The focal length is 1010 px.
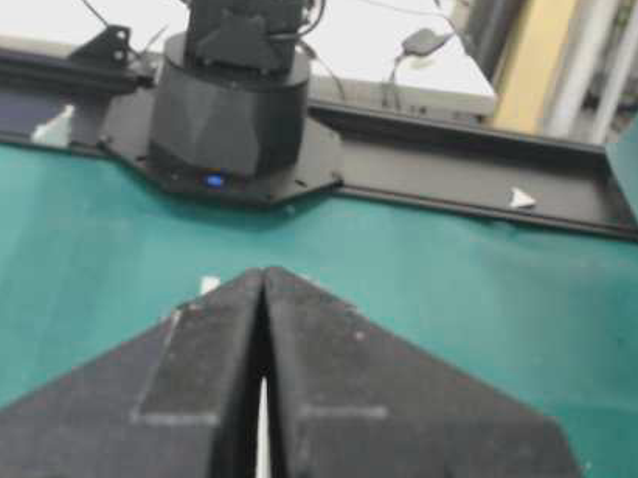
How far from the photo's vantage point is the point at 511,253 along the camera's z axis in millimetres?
719

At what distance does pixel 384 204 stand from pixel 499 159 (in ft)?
0.504

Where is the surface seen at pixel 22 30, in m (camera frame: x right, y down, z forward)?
(-0.288, -0.204, 0.971)

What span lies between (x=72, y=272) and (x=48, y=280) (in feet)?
0.053

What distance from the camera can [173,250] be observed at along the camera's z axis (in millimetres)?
628

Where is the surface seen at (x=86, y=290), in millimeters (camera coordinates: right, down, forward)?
(-133, 30, 572)

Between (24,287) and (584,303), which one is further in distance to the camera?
(584,303)

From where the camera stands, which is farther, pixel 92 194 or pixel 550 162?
pixel 550 162

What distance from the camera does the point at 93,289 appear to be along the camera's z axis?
1.886 ft

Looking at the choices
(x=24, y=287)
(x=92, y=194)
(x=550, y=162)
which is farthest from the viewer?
(x=550, y=162)

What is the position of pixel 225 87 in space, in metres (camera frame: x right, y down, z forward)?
(-0.058, -0.094, 0.623)

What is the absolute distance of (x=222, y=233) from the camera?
25.89 inches

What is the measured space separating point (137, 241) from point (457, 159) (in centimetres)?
31.1

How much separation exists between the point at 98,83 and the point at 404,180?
25.5 centimetres

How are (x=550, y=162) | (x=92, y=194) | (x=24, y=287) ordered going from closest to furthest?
(x=24, y=287), (x=92, y=194), (x=550, y=162)

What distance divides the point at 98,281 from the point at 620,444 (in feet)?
1.005

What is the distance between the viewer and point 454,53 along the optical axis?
3.962ft

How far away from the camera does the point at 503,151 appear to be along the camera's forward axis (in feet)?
2.796

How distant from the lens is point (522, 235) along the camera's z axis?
2.454 feet

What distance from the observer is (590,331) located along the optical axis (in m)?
0.651

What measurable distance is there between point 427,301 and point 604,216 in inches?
8.89

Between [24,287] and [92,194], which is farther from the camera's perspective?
[92,194]

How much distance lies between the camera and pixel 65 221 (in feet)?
2.072
